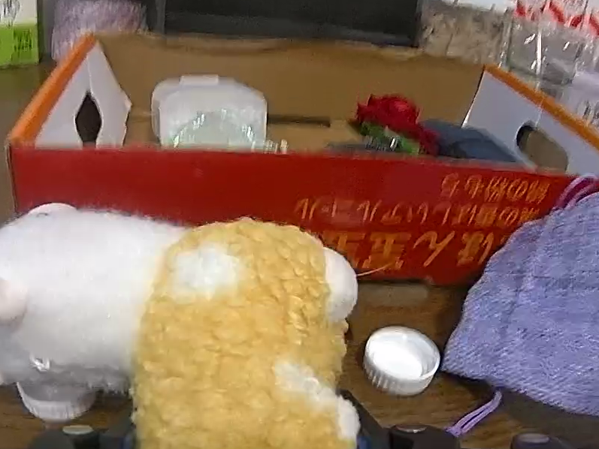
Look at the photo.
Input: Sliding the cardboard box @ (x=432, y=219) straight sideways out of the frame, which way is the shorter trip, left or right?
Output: right
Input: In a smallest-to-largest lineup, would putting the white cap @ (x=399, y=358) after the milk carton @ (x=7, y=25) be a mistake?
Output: yes
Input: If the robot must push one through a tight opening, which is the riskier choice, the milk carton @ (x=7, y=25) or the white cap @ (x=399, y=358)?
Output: the milk carton
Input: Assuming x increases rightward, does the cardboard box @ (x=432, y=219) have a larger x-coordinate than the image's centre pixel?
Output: yes
